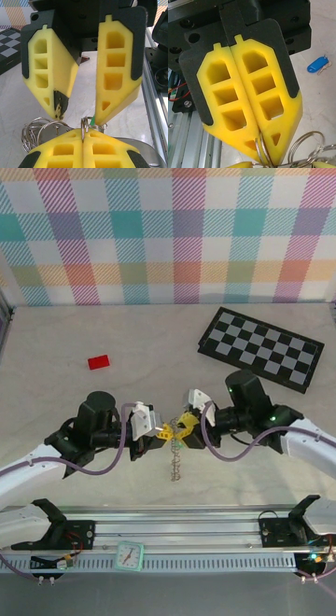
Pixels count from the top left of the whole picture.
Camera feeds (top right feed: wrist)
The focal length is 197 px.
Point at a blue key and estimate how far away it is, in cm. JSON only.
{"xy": [317, 65], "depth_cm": 38.2}
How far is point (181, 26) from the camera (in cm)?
10.2
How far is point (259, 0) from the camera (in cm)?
11.7
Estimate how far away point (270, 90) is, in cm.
9.4
